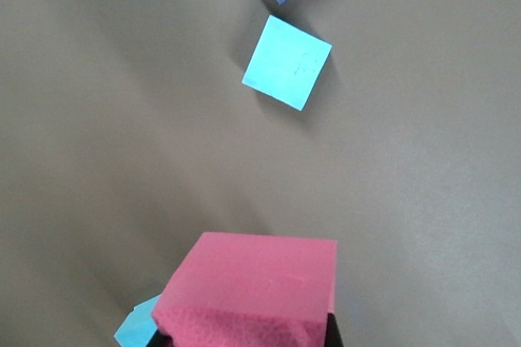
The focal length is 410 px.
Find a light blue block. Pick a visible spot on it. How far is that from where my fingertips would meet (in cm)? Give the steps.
Where the fingertips would meet: at (250, 346), depth: about 16.4 cm
Light blue block: at (288, 60), depth: about 35.1 cm
Ahead = object depth - fingertip depth = 35.1 - 16.4 = 18.7 cm
Right of the fingertips: about 2.1 cm
Down from the fingertips: about -17.5 cm
Total distance = sqrt(ahead^2 + right^2 + down^2) = sqrt(18.7^2 + 2.1^2 + (-17.5)^2) = 25.7 cm
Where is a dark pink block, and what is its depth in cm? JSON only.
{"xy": [244, 308], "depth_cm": 12.7}
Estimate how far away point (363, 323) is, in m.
0.491
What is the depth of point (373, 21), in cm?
39.0
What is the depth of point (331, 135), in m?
0.426
